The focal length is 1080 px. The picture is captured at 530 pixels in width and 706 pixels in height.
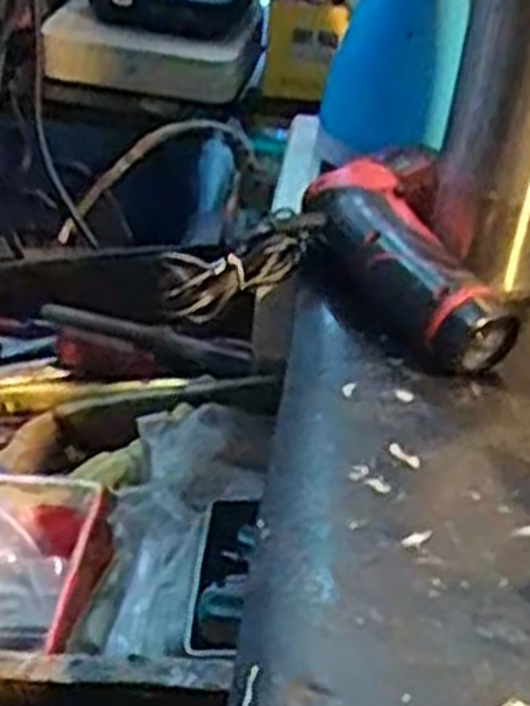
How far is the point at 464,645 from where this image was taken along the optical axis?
14.31 inches

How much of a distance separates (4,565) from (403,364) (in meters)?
0.22

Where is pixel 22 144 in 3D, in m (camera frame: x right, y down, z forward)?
(-0.165, -0.141, 0.741)

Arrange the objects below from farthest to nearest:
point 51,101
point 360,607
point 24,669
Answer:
point 51,101, point 24,669, point 360,607

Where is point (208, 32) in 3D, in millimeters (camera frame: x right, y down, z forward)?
(-40, -225, 777)

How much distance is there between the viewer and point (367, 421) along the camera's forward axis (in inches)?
18.43

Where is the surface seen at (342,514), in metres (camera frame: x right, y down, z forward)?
(0.030, 0.062, 0.413)

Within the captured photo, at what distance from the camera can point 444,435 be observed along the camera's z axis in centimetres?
46.6

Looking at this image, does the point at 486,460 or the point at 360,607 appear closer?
the point at 360,607

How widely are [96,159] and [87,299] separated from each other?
11.3 cm

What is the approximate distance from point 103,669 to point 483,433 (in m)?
0.19

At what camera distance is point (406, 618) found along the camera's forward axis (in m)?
0.37

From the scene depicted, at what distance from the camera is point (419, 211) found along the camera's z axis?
1.906ft

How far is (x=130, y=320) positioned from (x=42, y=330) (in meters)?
0.07

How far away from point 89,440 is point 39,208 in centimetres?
19.5

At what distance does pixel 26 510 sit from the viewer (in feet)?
1.83

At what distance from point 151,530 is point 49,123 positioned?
1.097 feet

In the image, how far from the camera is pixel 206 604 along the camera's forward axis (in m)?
0.47

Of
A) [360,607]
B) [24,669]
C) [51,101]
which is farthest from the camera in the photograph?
[51,101]

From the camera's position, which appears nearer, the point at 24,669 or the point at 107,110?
the point at 24,669

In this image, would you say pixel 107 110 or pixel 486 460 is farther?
pixel 107 110

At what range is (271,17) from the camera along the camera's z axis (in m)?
0.78

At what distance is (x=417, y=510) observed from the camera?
420 millimetres
